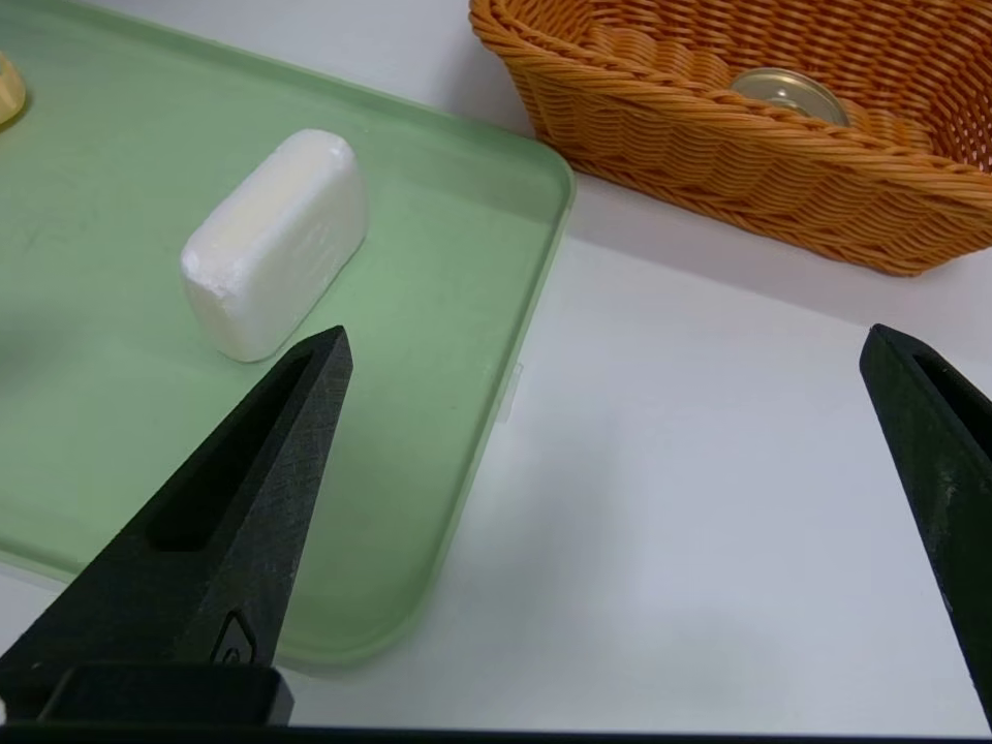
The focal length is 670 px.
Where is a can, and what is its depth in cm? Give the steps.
Position in the image: (776, 86)
Edges: (740, 75), (845, 107)
Apparent size = √((845 - 740)² + (107 - 75)²) = 110 px
Actual size ≈ 5.7 cm
Depth = focal length · actual size / apparent size = 670 · 5.7 / 110 = 34.7 cm
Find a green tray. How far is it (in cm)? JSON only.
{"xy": [60, 385], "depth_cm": 26.3}
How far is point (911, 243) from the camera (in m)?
0.323
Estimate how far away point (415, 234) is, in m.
0.326
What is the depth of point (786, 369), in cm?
31.8
